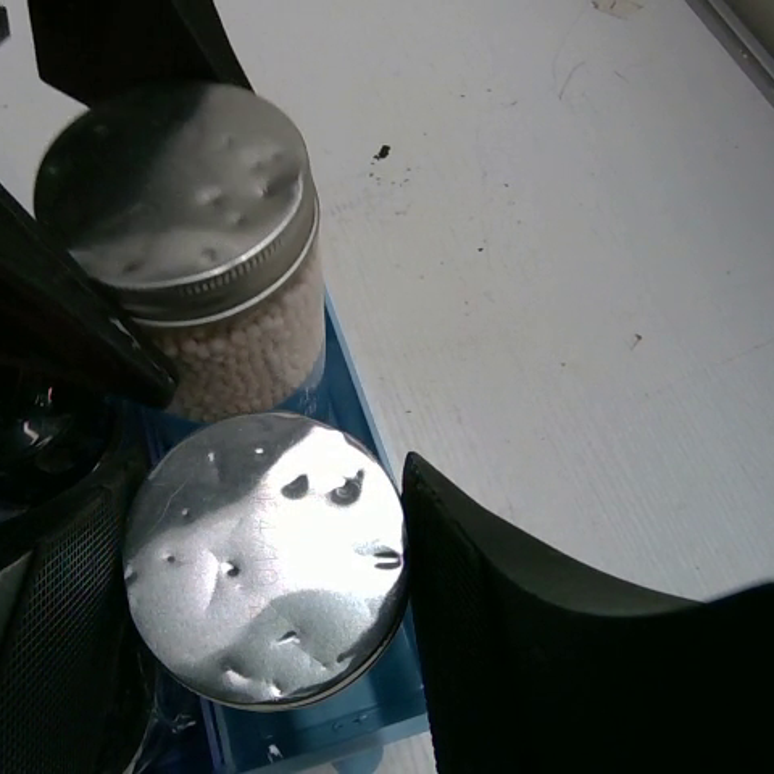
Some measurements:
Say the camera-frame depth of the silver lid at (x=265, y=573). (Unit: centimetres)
11.9 centimetres
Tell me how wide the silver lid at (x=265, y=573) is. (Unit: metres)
0.053 metres
